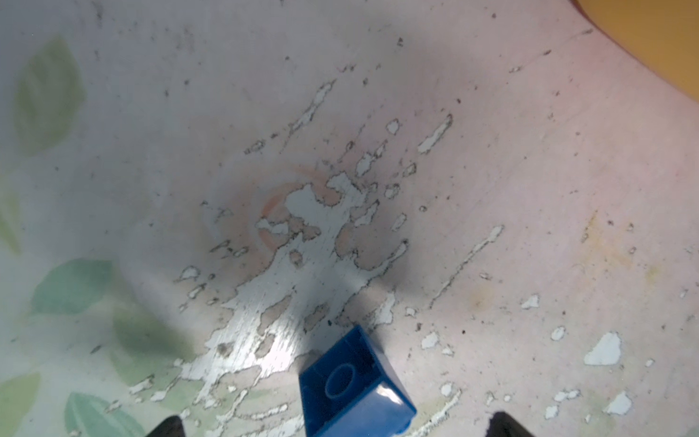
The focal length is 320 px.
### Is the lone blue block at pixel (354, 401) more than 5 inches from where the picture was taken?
no

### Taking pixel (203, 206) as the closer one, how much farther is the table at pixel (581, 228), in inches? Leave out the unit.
1.4

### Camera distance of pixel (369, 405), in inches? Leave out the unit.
3.7

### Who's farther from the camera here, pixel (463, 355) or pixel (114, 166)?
pixel (463, 355)

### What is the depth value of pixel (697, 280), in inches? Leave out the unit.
6.4

